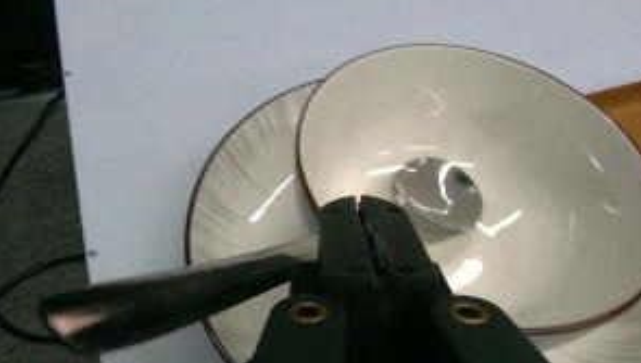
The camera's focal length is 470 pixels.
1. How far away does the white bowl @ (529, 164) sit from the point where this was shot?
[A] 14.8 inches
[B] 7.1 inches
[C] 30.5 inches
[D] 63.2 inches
[B]
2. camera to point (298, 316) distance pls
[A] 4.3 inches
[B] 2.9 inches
[B]
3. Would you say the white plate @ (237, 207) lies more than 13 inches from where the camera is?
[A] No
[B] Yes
[A]
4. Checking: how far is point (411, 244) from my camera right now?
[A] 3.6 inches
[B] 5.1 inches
[A]
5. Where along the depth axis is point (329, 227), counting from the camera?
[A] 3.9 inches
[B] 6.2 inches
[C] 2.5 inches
[A]
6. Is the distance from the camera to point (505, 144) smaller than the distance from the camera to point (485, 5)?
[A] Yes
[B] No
[A]
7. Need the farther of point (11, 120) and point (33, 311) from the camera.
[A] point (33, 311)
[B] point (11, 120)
[B]
